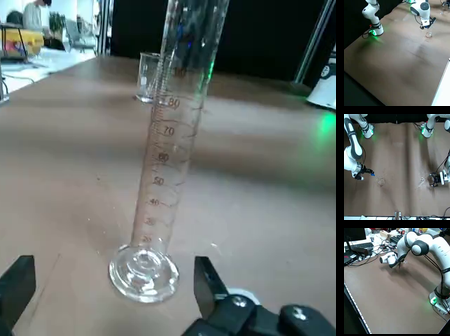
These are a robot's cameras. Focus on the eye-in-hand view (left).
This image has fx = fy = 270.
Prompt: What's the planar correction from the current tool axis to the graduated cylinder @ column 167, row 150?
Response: Right: 3.0cm and up: 6.2cm

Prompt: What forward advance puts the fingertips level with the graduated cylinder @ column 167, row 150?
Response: 1.9cm

